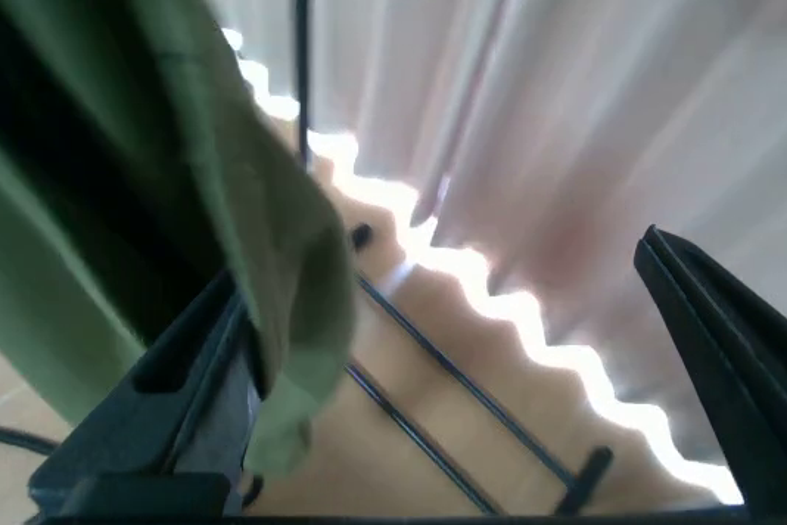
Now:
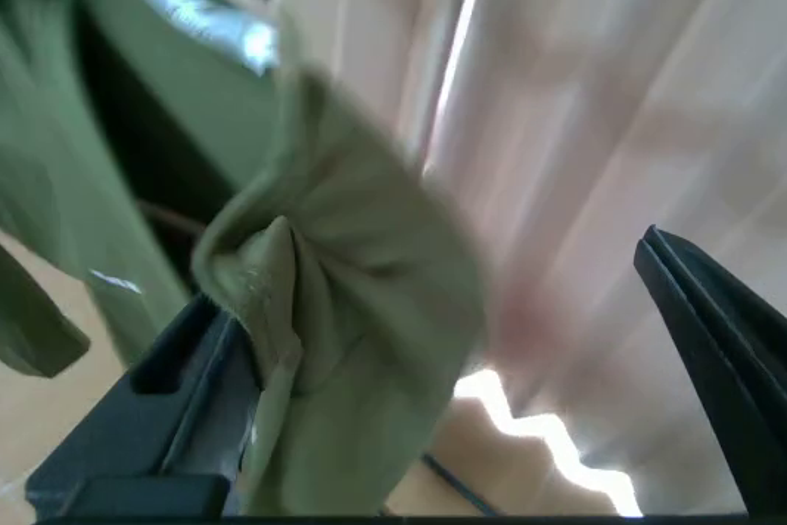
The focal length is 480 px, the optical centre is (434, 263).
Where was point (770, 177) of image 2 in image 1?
out of view
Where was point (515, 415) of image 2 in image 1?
[549, 341]
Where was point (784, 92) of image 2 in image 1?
out of view
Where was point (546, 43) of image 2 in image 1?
out of view
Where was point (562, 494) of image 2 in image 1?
[591, 427]
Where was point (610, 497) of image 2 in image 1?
[641, 434]
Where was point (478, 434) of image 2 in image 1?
[509, 360]
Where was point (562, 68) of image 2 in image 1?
out of view
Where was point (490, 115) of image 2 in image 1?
out of view
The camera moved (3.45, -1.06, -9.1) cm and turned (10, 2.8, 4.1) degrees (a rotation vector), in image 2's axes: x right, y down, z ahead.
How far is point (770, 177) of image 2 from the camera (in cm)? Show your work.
In image 1: out of view, so can't triangulate
Depth by eye ≈ 54.4 cm
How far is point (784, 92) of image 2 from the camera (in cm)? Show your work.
In image 1: out of view, so can't triangulate
Depth by eye ≈ 48.6 cm
